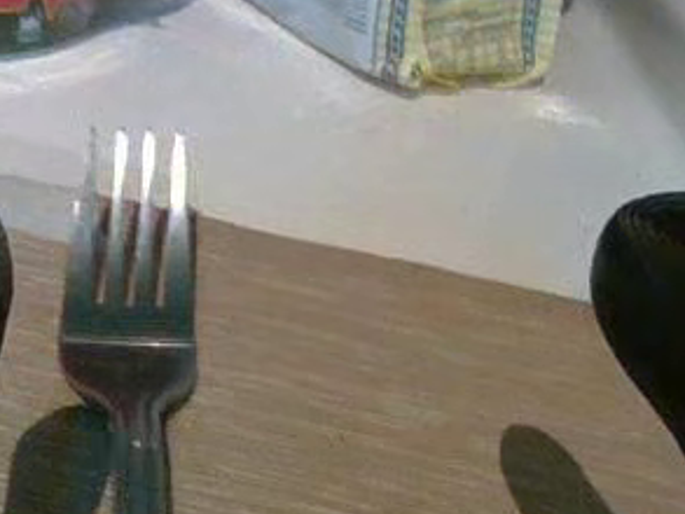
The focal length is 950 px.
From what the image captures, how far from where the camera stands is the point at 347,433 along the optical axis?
0.559ft

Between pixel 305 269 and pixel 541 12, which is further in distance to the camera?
pixel 541 12

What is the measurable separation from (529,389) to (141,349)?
76 mm

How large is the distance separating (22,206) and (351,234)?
7.8 centimetres

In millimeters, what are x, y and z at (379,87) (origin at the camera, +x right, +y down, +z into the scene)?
(12, -58, 317)

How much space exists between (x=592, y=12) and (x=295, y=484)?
32.0 cm

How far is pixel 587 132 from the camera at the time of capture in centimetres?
31.5

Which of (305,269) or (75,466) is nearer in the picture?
(75,466)

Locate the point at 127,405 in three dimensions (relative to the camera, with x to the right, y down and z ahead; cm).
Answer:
(-3.7, 2.5, 16.3)

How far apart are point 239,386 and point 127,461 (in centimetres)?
2.8

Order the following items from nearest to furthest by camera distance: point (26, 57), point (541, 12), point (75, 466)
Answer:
point (75, 466) < point (26, 57) < point (541, 12)

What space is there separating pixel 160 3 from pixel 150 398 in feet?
0.720

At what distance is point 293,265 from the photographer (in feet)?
0.691

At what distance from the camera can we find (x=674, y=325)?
95 mm

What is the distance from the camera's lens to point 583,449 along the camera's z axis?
0.180 metres

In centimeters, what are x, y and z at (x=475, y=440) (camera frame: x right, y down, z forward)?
(2.3, 3.2, 17.6)

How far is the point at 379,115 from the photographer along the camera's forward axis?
29.9 cm

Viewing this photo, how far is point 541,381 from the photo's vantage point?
0.194 m

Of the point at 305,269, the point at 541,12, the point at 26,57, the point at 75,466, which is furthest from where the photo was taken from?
the point at 541,12

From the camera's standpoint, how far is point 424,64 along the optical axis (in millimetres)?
311

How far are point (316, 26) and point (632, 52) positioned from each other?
0.425 feet

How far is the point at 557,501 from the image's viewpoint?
168 mm
